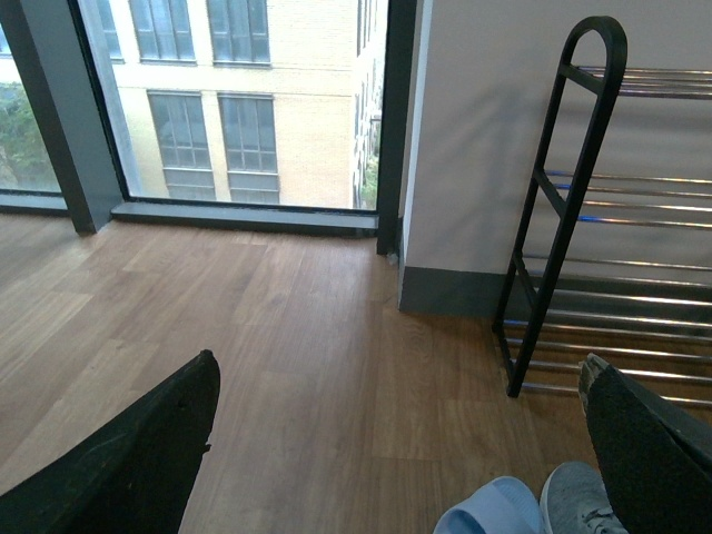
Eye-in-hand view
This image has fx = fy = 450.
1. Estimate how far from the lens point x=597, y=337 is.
Somewhere near 87.7 cm.
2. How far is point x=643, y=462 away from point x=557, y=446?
Around 68.1 cm.
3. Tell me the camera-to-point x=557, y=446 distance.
Estimated at 66.7 cm.
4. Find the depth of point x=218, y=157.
The depth is 130.0 cm.
